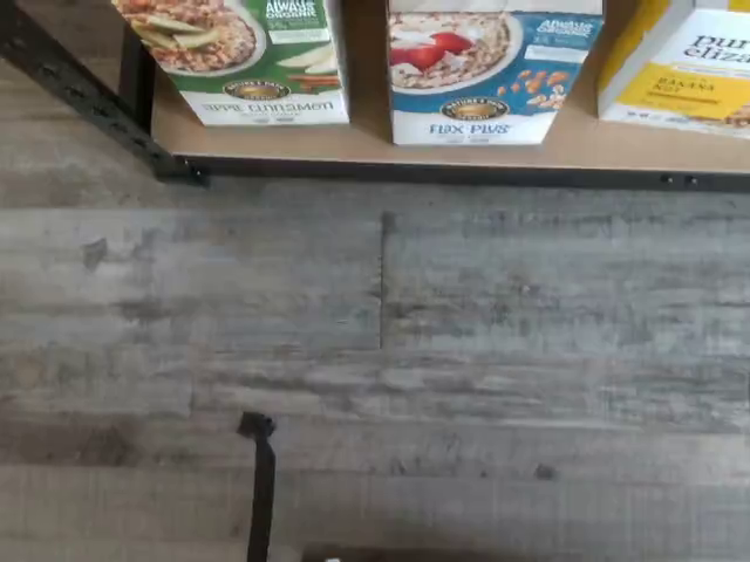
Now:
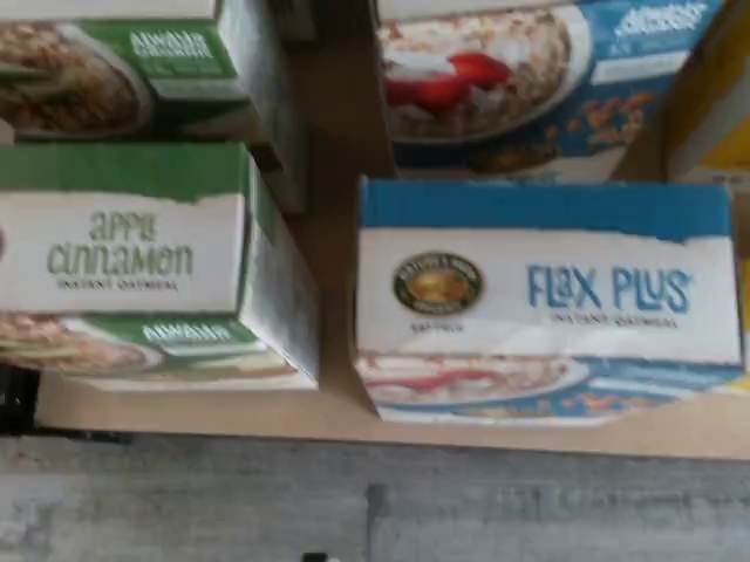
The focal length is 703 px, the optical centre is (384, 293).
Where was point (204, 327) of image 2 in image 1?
[302, 1]
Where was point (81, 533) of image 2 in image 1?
[176, 249]
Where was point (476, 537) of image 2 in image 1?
[459, 247]
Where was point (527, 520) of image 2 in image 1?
[495, 235]
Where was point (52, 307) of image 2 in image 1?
out of view
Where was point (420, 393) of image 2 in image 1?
[423, 77]
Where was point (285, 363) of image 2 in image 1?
[336, 69]
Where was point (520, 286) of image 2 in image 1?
out of view
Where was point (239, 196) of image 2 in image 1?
out of view
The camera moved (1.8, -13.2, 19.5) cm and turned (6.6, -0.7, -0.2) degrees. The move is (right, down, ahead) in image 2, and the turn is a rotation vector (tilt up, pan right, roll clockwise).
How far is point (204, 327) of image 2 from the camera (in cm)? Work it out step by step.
Match in image 1: (302, 1)
Lens distortion: small
With the camera's turn undone = (302, 1) rotated by (-6.6, 0.7, 0.2) degrees = (315, 92)
Shift in y = 92 − 327 = -235 px
Pixels from centre = 92 − 293 = -201 px
Depth = (focal length × move down − pixels from centre × move ahead) ÷ shift = (703 × (-13.2) − (-201) × 19.5) ÷ (-235) = (-9279.6 − (-3919.5)) ÷ (-235) = -5360.1 ÷ (-235) = 22.8 cm
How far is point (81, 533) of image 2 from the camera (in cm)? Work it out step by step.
Match in image 1: (176, 249)
Lens distortion: small
With the camera's turn undone = (176, 249) rotated by (-6.6, 0.7, 0.2) degrees = (185, 329)
Shift in y = 329 − 533 = -204 px
Pixels from centre = 329 − 293 = 36 px
Depth = (focal length × move down − pixels from centre × move ahead) ÷ shift = (703 × (-13.2) − 36 × 19.5) ÷ (-204) = (-9279.6 − 702) ÷ (-204) = -9981.6 ÷ (-204) = 48.9 cm
